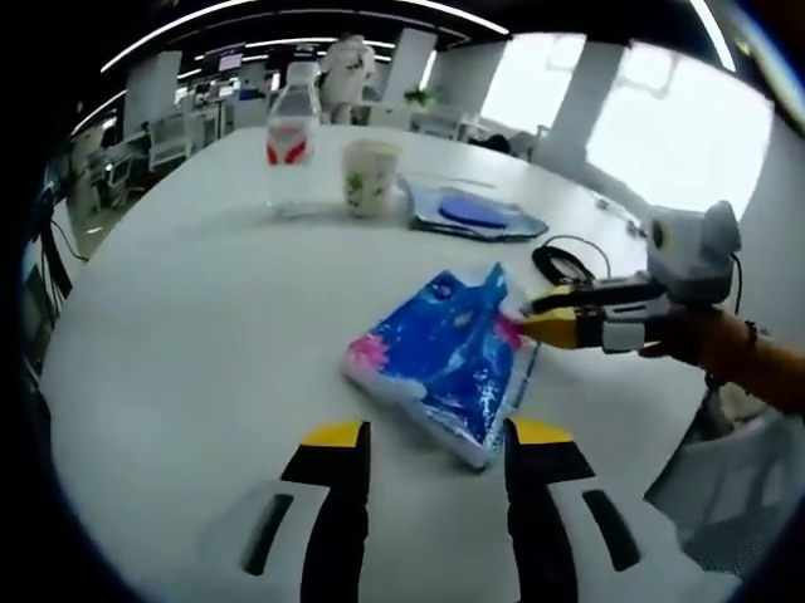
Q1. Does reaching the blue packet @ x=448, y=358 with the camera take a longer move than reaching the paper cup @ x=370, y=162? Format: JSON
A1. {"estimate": "no"}

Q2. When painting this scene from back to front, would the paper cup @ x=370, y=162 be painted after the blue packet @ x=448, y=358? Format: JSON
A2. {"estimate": "no"}

